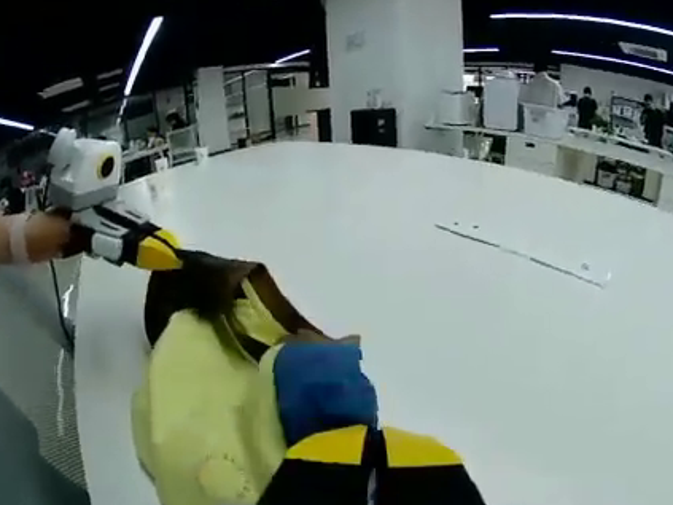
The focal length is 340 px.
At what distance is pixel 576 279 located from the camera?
35.9 centimetres

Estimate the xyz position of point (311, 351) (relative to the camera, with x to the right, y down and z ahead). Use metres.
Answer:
(-0.013, 0.049, 0.162)

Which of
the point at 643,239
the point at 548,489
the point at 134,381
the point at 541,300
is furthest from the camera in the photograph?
the point at 643,239

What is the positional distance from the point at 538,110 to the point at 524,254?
79.13 inches

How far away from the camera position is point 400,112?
2.627m

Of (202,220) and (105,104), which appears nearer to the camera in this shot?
(202,220)

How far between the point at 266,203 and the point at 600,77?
21.293ft

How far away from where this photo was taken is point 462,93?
7.470 feet

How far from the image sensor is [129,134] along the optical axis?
5.203 metres

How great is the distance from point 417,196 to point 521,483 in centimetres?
61.6

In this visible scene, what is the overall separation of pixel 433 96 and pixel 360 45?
0.830 meters

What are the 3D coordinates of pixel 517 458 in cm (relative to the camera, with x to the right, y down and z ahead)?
(12.1, 14.0, 17.3)

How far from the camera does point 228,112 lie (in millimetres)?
5903

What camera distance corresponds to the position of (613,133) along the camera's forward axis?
3423 millimetres

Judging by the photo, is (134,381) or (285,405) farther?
(134,381)

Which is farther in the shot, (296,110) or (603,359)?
(296,110)

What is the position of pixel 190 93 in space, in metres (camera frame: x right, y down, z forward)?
(-2.910, -3.114, 5.616)

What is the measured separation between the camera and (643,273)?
34.8 centimetres

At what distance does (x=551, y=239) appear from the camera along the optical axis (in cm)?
47.1

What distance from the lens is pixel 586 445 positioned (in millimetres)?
163

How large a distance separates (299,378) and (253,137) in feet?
21.697

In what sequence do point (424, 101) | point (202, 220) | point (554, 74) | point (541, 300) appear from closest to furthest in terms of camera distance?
point (541, 300) → point (202, 220) → point (424, 101) → point (554, 74)

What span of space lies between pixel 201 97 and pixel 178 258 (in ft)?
21.360
